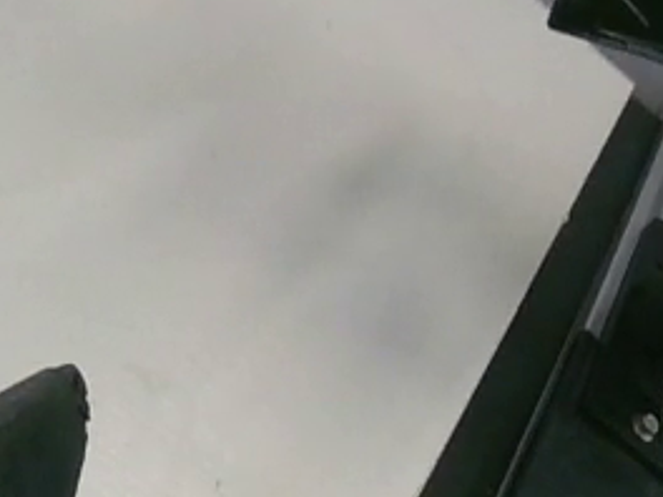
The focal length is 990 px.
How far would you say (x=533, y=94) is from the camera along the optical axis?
2.178ft

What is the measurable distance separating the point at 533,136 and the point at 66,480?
1.726ft

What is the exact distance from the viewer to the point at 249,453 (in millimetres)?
381

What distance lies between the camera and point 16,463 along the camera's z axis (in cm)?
12.3

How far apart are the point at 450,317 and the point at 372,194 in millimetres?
77

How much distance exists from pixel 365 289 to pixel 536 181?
0.182 m

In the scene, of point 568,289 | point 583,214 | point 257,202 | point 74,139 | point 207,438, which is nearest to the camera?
point 207,438

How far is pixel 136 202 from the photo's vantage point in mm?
429

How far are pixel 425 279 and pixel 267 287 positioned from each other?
93 mm

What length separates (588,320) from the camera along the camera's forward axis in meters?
0.539

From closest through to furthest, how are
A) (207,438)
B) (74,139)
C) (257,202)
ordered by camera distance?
1. (207,438)
2. (74,139)
3. (257,202)

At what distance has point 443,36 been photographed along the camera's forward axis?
649mm

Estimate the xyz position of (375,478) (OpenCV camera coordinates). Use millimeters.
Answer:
(18, 95, 404)

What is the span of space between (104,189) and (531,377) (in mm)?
227

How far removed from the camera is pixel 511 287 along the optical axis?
0.524 m

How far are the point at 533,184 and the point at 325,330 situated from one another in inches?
8.46

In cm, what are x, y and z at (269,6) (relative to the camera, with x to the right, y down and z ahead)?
(-3.5, -13.8, 56.9)

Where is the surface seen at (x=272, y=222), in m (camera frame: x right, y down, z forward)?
(-0.027, -0.012, 0.464)

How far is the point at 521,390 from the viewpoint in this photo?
1.590 feet

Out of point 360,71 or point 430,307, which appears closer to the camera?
point 430,307

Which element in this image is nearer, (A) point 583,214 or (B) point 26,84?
(B) point 26,84

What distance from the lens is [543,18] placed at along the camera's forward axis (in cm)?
74.2

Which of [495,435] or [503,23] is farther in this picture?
[503,23]
